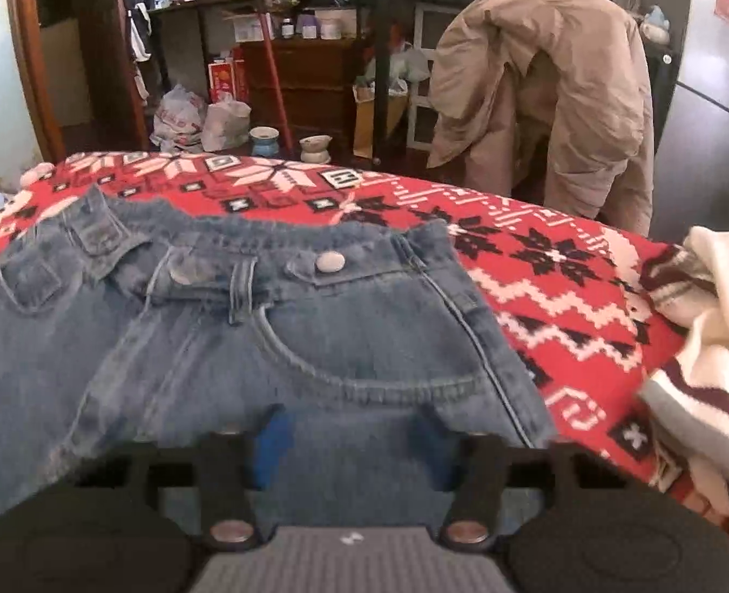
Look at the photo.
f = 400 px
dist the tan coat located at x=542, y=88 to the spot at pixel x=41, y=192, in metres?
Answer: Approximately 0.901 metres.
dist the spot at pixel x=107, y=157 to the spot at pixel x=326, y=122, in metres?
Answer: Approximately 1.349 metres.
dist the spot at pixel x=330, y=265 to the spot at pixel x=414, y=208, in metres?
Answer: Approximately 0.102 metres.
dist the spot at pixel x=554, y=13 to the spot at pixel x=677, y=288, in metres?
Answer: Approximately 0.737 metres.
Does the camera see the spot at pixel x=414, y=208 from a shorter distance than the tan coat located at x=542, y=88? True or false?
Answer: true
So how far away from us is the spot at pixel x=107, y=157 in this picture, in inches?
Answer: The depth is 14.4 inches.
